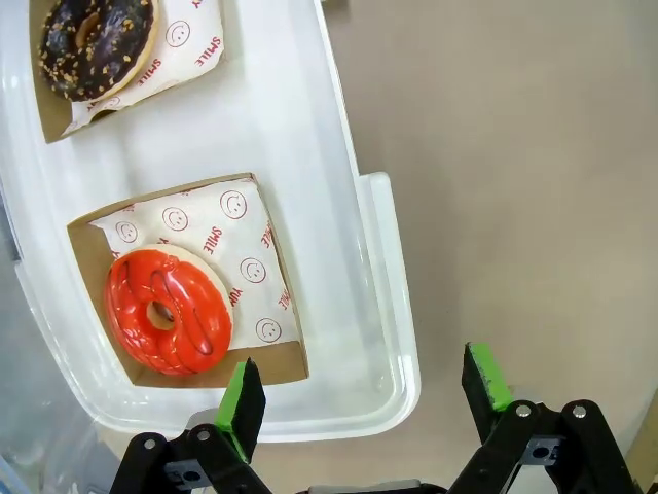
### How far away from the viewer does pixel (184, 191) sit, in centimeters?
roughly 21.8 cm

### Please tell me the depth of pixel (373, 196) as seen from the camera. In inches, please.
roughly 7.6 in

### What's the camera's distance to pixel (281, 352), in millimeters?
roughly 245 mm

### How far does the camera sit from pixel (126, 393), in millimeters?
roughly 289 mm

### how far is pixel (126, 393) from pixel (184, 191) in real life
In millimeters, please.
roughly 204 mm

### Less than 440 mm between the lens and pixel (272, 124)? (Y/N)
Y

